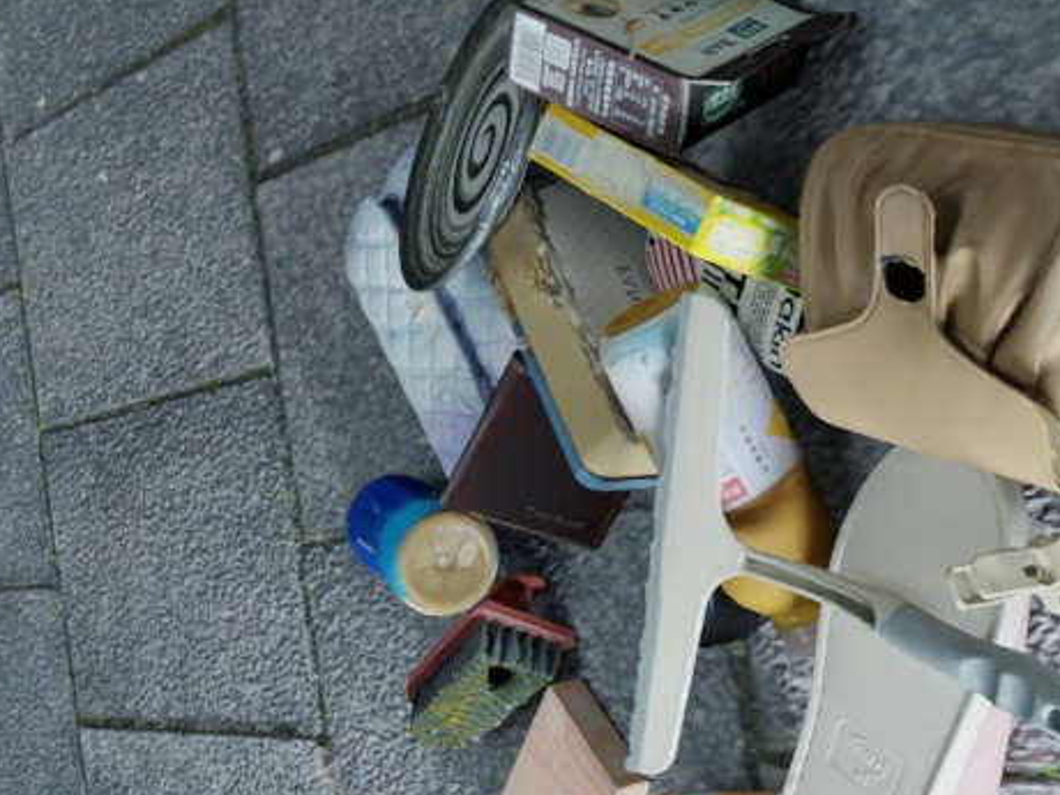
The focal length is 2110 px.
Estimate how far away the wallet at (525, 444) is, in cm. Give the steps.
Endpoints: (522, 357), (447, 508)
True size ≈ 9.4 cm
Size in the image = √((522 - 447)² + (508 - 357)²) = 169 px
Depth = focal length · true size / size in the image = 2110 · 9.4 / 169 = 117.4 cm
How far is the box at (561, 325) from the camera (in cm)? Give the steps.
Endpoints: (531, 179), (650, 488)
True size ≈ 17.5 cm
Size in the image = √((650 - 531)² + (488 - 179)²) = 331 px
Depth = focal length · true size / size in the image = 2110 · 17.5 / 331 = 111.6 cm
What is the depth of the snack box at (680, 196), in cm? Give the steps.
Endpoints: (533, 135), (797, 263)
True size ≈ 14.0 cm
Size in the image = √((797 - 533)² + (263 - 135)²) = 293 px
Depth = focal length · true size / size in the image = 2110 · 14.0 / 293 = 100.8 cm
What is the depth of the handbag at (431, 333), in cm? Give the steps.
Endpoints: (410, 151), (448, 477)
True size ≈ 19.4 cm
Size in the image = √((448 - 410)² + (477 - 151)²) = 328 px
Depth = focal length · true size / size in the image = 2110 · 19.4 / 328 = 124.8 cm
